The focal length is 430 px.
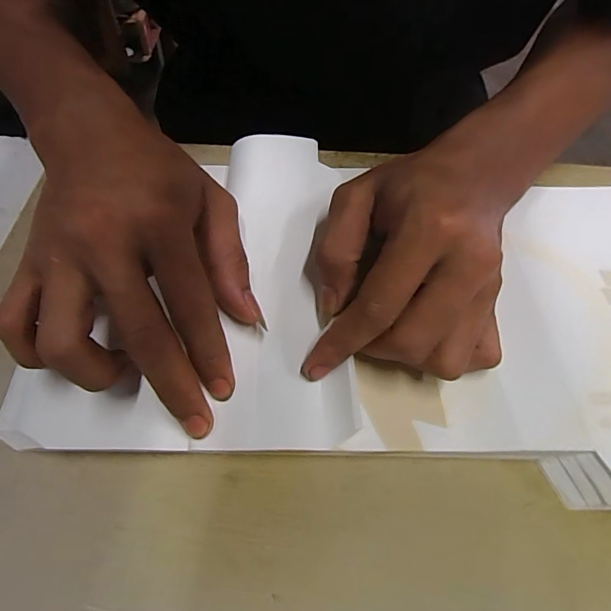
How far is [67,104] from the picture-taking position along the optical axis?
202 mm

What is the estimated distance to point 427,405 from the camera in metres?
0.211

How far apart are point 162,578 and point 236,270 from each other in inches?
4.99

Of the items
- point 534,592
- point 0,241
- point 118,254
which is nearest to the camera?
point 118,254

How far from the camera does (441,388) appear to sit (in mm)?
215

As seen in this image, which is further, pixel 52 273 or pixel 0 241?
pixel 0 241

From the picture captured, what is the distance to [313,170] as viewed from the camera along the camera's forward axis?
0.250 metres

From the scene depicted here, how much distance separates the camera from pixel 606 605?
0.622ft

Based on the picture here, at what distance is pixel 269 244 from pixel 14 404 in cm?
14.4

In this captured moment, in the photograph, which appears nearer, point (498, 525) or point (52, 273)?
point (52, 273)

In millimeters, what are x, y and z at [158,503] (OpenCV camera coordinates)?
(-63, 81, 192)

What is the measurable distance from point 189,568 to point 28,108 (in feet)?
0.763

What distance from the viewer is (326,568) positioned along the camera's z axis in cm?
18.5

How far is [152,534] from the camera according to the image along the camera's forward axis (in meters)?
0.187

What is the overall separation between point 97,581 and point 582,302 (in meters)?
0.257

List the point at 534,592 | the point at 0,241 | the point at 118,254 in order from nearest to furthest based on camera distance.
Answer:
the point at 118,254 < the point at 534,592 < the point at 0,241

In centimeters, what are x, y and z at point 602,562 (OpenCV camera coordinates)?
(11.8, 10.0, 19.6)

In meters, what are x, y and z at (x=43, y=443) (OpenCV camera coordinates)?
(-0.112, 0.057, 0.186)

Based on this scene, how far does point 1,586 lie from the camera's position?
0.176 meters

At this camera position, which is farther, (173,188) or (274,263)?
(274,263)

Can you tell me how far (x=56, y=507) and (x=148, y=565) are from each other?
0.154ft

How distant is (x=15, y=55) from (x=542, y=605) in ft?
1.191

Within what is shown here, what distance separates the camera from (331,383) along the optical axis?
0.682ft
